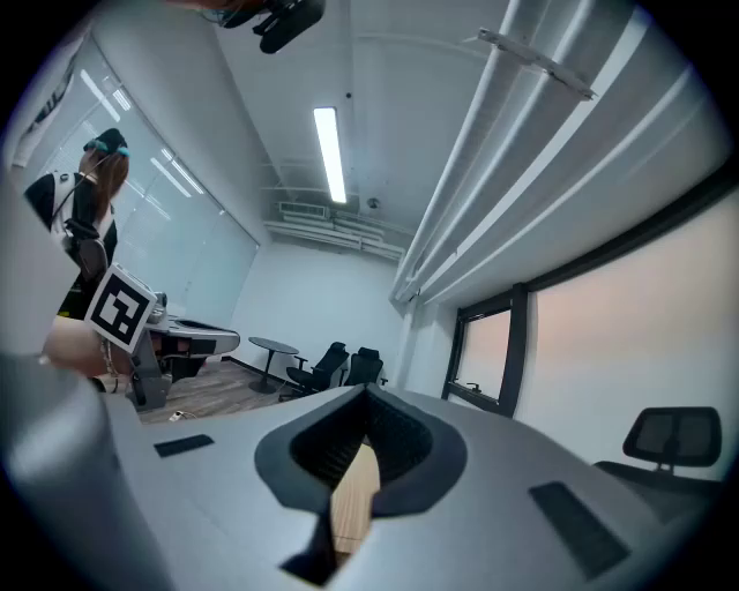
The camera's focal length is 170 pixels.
The range from the camera to the surface at (443, 369) is 1.77 m.
The range from the camera to the surface at (437, 309) is 1.96 m.
The range from the camera to the surface at (274, 327) is 2.83 m.
The range from the camera to the surface at (389, 311) is 3.00 m.
The range from the camera to the surface at (475, 328) is 1.59 m.
